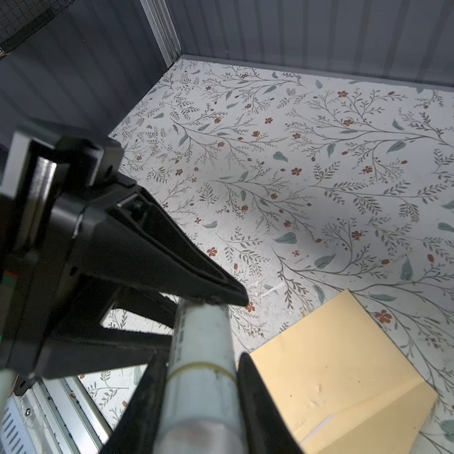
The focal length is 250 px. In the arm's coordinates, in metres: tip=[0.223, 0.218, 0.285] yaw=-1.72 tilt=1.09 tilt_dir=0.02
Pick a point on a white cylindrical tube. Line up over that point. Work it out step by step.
White cylindrical tube: at (201, 423)
Spot straight below the gripper: (199, 366)
Gap right in the image ≈ 0.009 m
Gap up in the image ≈ -0.015 m
Image right, in the arm's axes = (cos(yaw), sin(yaw)) = (cos(-1.72), sin(-1.72)) = (-0.149, -0.989)
Image up, in the arm's axes = (-sin(yaw), cos(yaw)) = (0.989, -0.149)
Move = gap right * image right + gap up * image up = 0.009 * (-0.149, -0.989) + (-0.015) * (0.989, -0.149) = (-0.016, -0.007) m
Goal = tip + move = (0.223, 0.218) + (-0.016, -0.007) = (0.207, 0.211) m
Length of the move = sqrt((-0.016)^2 + (-0.007)^2) = 0.017 m
Lined up before moving (within 0.02 m)? 0.017 < 0.02, so yes
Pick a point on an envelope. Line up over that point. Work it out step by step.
Envelope: at (353, 396)
Spot straight below the gripper: (199, 366)
Gap right in the image ≈ 0.092 m
Gap up in the image ≈ -0.004 m
Image right, in the arm's axes = (cos(yaw), sin(yaw)) = (cos(-1.72), sin(-1.72)) = (-0.149, -0.989)
Image up, in the arm's axes = (-sin(yaw), cos(yaw)) = (0.989, -0.149)
Move = gap right * image right + gap up * image up = 0.092 * (-0.149, -0.989) + (-0.004) * (0.989, -0.149) = (-0.018, -0.090) m
Goal = tip + move = (0.223, 0.218) + (-0.018, -0.090) = (0.205, 0.128) m
Length of the move = sqrt((-0.018)^2 + (-0.090)^2) = 0.092 m
Lined up before moving (within 0.02 m)? 0.092 >= 0.02, so no
